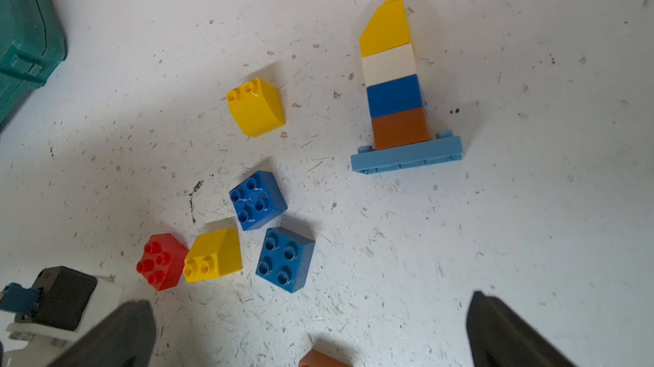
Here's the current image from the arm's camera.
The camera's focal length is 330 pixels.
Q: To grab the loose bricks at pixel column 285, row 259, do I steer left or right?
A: Left.
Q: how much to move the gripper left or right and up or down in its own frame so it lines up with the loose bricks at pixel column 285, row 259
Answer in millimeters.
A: Left by 15 millimetres, then down by 84 millimetres.
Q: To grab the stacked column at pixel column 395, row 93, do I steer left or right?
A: Right.
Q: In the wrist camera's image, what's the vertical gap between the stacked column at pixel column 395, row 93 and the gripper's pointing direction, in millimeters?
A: Up by 20 millimetres.
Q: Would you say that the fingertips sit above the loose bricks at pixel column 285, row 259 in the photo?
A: No.
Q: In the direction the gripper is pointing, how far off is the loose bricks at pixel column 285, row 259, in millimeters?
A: About 104 millimetres.
